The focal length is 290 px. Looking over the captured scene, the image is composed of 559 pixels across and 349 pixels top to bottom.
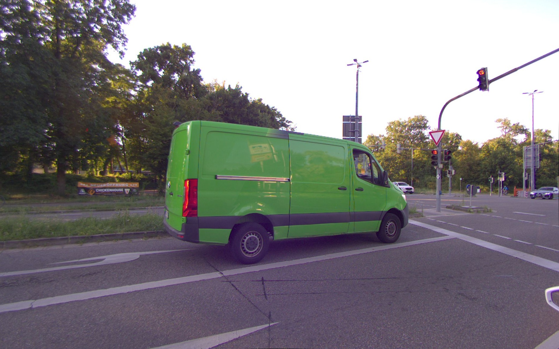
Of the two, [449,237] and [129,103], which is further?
[129,103]

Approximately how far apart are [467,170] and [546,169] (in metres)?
16.5

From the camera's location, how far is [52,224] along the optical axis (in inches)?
256

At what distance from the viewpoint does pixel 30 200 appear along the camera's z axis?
16902 mm

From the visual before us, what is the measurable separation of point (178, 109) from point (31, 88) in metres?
14.9

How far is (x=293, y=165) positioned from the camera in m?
5.40

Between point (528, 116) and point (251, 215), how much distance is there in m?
51.5

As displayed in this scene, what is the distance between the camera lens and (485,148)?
68.6 metres

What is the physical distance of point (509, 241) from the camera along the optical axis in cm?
686

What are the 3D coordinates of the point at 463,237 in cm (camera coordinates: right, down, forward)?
(459, 149, 723)

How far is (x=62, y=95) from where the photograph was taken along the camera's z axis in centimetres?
1790

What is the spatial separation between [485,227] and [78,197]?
2202cm

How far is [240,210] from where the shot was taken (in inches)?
189

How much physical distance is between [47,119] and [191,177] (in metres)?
19.6

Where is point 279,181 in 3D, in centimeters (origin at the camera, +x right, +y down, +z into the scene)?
(-5, 9, 521)

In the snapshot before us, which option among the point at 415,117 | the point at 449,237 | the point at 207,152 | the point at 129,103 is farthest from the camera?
the point at 415,117

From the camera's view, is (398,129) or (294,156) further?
(398,129)

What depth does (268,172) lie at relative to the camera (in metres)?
5.14

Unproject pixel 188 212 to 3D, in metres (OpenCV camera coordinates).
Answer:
(-1.44, 0.54, 4.43)

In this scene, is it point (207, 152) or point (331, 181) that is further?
point (331, 181)

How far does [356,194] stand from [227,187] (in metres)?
2.97

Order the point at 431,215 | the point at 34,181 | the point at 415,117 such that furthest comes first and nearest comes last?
the point at 415,117, the point at 34,181, the point at 431,215

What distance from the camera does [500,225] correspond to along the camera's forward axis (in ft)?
30.6
